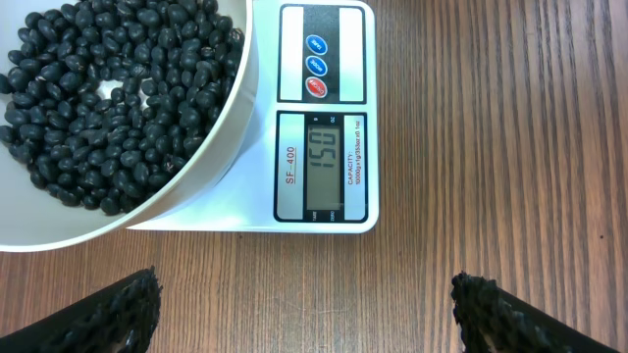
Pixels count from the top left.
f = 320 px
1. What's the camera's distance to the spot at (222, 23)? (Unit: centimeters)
The depth is 17.3 centimeters.
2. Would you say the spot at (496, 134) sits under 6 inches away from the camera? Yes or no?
No.
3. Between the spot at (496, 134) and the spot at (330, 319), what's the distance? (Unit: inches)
Just about 6.2 inches.
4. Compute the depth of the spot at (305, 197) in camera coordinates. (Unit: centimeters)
Close to 18.9 centimeters.
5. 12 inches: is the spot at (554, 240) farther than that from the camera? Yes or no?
No.
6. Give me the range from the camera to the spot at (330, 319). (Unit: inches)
Its depth is about 7.8 inches.
